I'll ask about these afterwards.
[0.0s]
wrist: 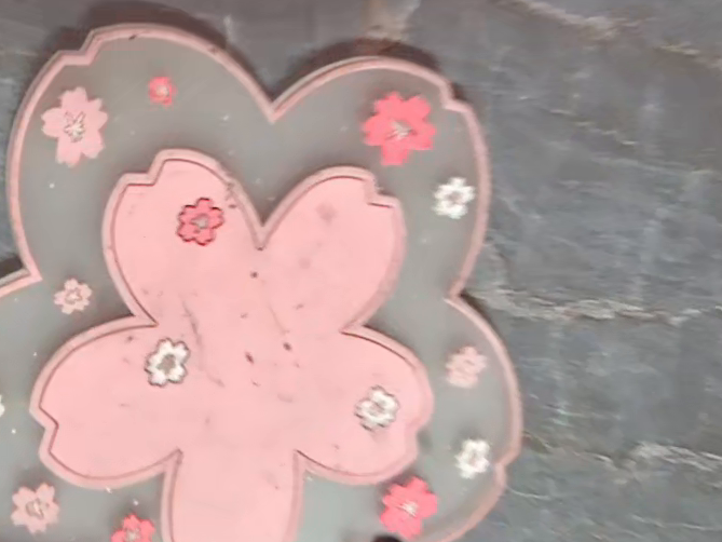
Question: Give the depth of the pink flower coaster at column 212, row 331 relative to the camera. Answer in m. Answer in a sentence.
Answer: By my estimate, the pink flower coaster at column 212, row 331 is 0.174 m from the camera.

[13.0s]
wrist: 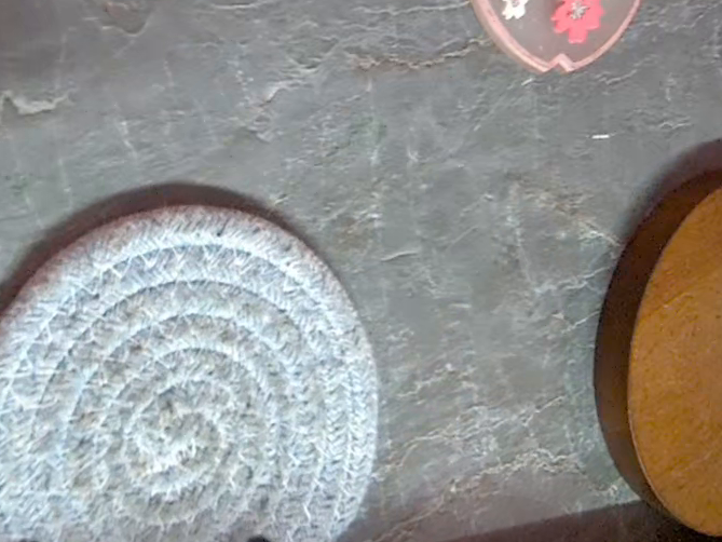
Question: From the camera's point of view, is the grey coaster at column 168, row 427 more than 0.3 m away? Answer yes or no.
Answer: No

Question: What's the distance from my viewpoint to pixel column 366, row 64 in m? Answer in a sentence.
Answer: Pixel column 366, row 64 lies at roughly 0.197 m from the camera.

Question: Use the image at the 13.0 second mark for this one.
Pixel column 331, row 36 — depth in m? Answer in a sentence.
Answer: Pixel column 331, row 36 is at a depth of 0.190 m.

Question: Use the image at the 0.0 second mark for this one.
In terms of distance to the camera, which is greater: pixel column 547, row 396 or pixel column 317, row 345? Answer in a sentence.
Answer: Of pixel column 547, row 396 and pixel column 317, row 345, the camera is farther from pixel column 547, row 396.

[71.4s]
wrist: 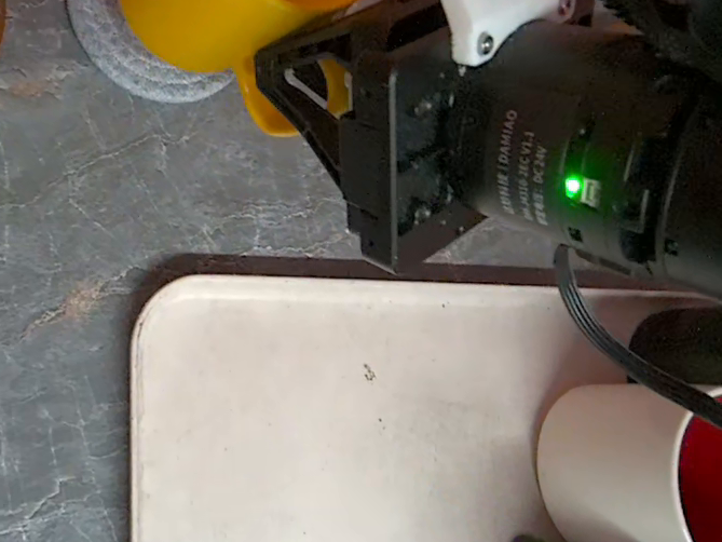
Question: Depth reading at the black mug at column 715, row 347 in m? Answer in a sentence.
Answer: The picture puts the black mug at column 715, row 347 at a depth of 0.448 m.

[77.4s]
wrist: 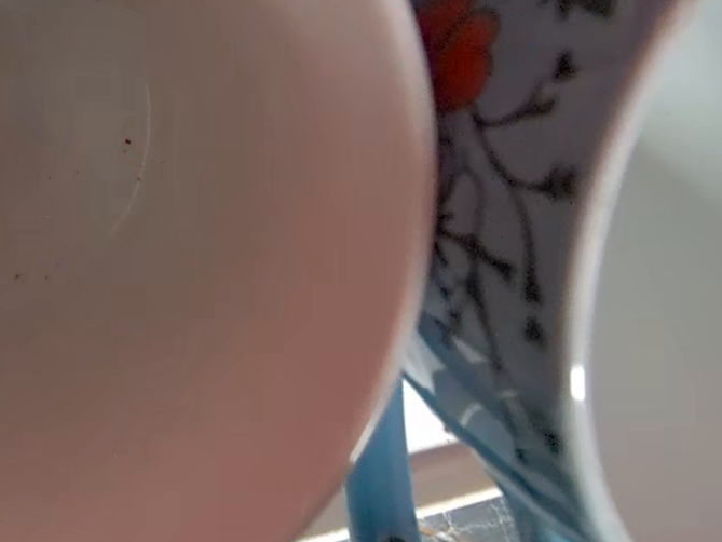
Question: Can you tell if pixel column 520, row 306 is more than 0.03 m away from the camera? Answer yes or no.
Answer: Yes

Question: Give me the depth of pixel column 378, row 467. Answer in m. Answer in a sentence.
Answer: By my estimate, pixel column 378, row 467 is 0.141 m from the camera.

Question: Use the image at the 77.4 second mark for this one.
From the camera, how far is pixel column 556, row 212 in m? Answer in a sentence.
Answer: The range from the camera to pixel column 556, row 212 is 0.068 m.

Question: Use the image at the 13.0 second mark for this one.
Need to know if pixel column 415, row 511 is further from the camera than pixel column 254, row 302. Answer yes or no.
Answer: Yes

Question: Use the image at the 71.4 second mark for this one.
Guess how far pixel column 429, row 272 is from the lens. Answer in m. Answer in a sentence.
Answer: Pixel column 429, row 272 is at a depth of 0.427 m.

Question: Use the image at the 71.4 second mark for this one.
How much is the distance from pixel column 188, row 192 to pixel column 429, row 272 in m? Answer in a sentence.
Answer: Going straight from pixel column 188, row 192 to pixel column 429, row 272 covers 0.141 m.

